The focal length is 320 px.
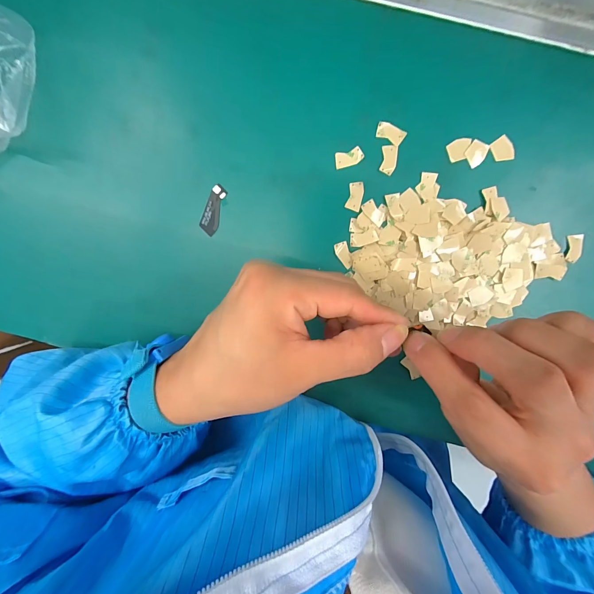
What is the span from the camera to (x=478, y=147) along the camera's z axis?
0.234 m

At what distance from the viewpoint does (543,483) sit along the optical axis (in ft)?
0.446

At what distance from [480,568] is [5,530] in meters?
0.238

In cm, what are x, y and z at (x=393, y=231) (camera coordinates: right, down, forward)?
(7.3, -4.9, 24.4)

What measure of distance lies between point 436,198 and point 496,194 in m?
0.043

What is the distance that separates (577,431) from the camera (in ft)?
0.441

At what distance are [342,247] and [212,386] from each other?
147 mm

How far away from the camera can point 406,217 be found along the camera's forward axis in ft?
0.796

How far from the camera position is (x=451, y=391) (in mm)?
143

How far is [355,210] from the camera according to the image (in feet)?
0.802

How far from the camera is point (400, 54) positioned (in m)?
0.227

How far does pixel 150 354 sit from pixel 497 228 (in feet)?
0.816

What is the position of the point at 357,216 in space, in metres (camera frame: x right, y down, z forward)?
(0.046, -0.060, 0.244)

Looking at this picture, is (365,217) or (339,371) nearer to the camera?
(339,371)

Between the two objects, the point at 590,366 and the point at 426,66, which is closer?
the point at 590,366

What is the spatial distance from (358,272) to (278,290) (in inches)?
4.94

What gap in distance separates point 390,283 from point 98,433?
0.208m

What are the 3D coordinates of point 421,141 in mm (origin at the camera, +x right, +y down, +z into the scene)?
(90, -112, 236)

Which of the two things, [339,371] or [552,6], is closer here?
[339,371]

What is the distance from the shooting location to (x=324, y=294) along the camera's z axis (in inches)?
5.72

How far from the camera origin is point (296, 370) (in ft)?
0.475
